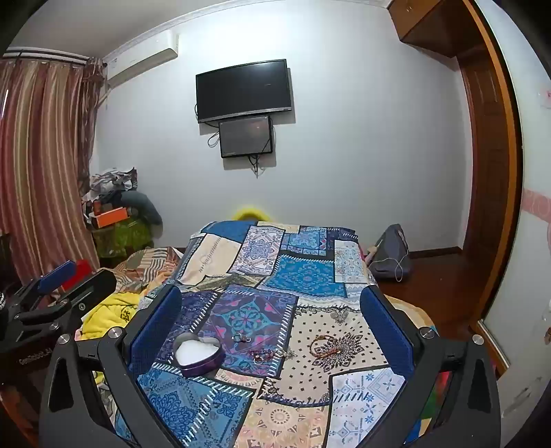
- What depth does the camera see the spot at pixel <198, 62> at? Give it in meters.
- Approx. 1.34 metres
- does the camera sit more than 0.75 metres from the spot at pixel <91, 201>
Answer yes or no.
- Yes
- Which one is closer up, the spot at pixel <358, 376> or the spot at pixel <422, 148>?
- The spot at pixel <358, 376>
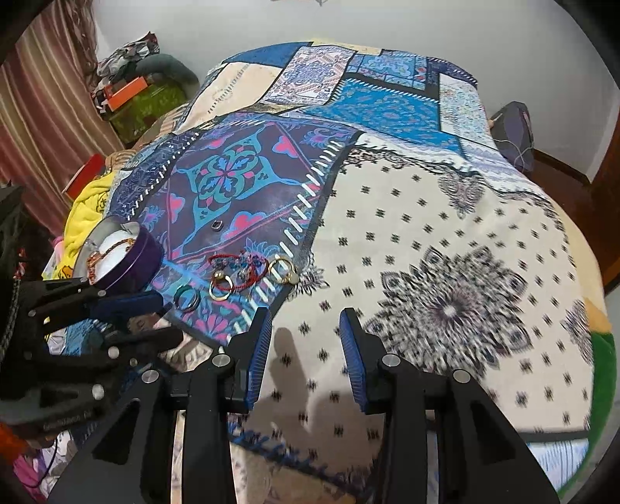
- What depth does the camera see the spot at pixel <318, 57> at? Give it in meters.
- Approx. 0.48 metres
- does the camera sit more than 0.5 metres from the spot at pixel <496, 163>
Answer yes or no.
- No
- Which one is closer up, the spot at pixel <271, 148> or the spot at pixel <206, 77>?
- The spot at pixel <271, 148>
